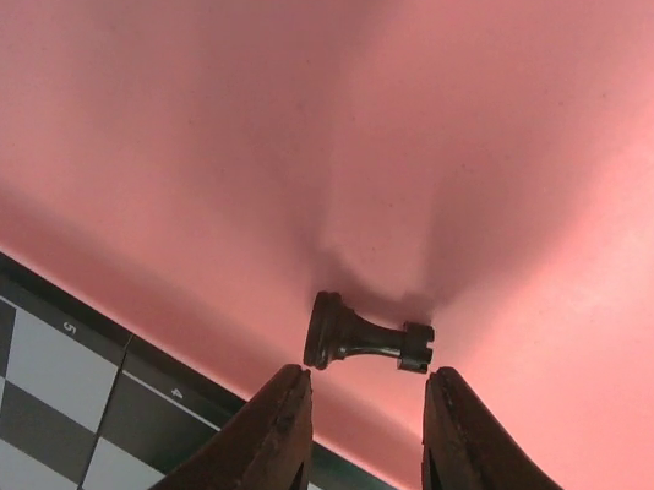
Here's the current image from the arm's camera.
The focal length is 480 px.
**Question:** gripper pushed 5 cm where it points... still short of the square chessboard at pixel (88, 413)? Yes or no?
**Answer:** no

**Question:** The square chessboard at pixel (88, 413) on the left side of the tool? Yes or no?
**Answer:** yes

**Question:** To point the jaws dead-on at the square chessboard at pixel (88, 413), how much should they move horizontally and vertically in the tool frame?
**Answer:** left: 8.3 cm; down: 3.8 cm

